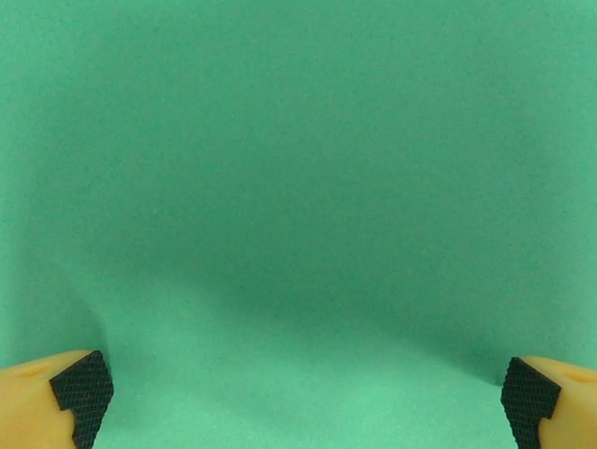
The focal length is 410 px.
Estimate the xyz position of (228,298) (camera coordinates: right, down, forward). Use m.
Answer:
(-0.016, 0.017, 0.094)

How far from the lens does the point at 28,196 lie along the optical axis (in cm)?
9.2

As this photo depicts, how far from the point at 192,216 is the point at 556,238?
8.5 centimetres

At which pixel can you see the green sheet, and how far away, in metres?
(310, 233), 0.094 metres

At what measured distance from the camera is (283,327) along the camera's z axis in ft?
0.311

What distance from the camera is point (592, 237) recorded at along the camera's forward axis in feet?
0.310

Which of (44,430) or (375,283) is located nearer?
(44,430)

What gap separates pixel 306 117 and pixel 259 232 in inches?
1.12

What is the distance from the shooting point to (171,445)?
0.096 meters

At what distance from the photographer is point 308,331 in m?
0.095

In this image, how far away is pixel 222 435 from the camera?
0.096m

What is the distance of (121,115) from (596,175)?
11.1 centimetres

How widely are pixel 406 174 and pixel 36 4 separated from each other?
9.1 centimetres

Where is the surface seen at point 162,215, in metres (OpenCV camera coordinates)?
(-0.031, -0.002, 0.093)

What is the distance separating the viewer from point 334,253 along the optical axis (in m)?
0.094

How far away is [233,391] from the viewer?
0.314 ft
